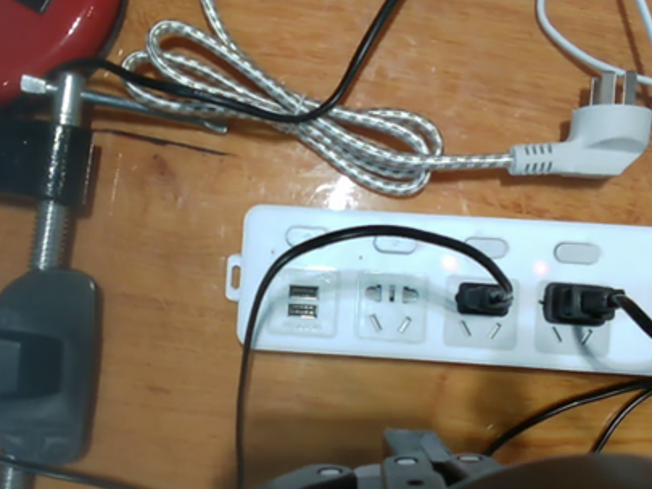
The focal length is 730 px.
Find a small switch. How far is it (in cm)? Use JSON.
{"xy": [575, 253], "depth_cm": 34.2}
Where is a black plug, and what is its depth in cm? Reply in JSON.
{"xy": [482, 299], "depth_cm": 32.1}
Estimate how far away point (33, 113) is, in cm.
37.5
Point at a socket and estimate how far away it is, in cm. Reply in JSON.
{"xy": [393, 293], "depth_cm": 34.6}
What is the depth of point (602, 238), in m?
0.342
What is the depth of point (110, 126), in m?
0.382
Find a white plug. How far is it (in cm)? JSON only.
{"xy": [610, 126], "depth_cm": 34.2}
